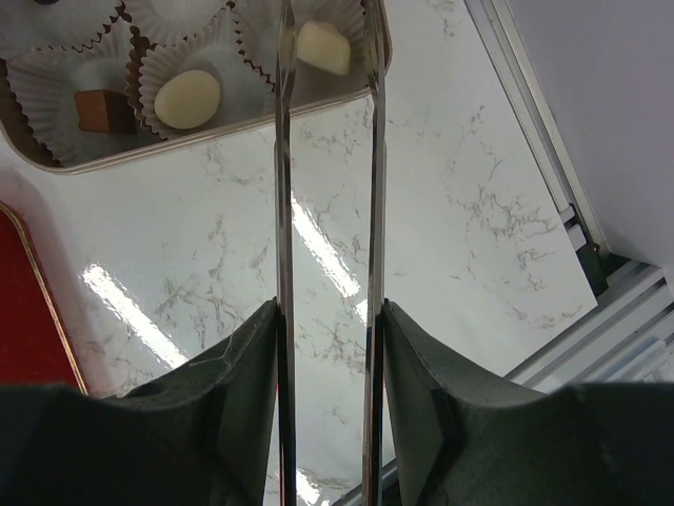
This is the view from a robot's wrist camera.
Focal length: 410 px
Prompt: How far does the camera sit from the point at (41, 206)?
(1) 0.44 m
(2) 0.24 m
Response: 2

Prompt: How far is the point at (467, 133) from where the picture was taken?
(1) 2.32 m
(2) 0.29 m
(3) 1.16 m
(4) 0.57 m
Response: 2

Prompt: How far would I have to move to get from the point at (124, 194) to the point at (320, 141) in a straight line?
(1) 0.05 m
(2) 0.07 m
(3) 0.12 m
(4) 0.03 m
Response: 3

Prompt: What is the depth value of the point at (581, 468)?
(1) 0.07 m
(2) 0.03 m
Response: 2

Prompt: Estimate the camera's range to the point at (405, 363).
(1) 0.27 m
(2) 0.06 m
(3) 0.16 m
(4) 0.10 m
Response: 4

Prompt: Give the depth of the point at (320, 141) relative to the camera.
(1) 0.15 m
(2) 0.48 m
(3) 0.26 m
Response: 3

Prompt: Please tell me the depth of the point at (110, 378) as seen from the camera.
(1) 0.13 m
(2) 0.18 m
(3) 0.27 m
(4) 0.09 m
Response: 3

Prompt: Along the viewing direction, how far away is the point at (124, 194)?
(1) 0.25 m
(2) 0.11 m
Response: 1

